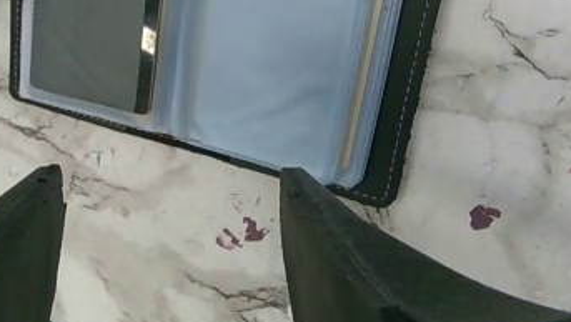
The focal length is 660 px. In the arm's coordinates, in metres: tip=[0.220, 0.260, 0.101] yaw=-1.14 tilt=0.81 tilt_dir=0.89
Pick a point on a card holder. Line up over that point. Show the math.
Card holder: at (280, 34)
Going straight down, the gripper lands at: (274, 122)
Error right in the picture ≈ 0.002 m
Error up in the picture ≈ 0.029 m
Picture right, in the arm's axes = (cos(yaw), sin(yaw)) = (cos(-1.14), sin(-1.14)) = (0.418, -0.909)
Picture up, in the arm's axes = (-sin(yaw), cos(yaw)) = (0.909, 0.418)
Move = error right × picture right + error up × picture up = 0.002 × (0.418, -0.909) + 0.029 × (0.909, 0.418) = (0.027, 0.010) m
Target = tip + move = (0.220, 0.260) + (0.027, 0.010) = (0.247, 0.270) m
Length of the move = √(0.027² + 0.010²) = 0.029 m
Already lined up (within 0.02 m)? 0.029 ≥ 0.02, so no
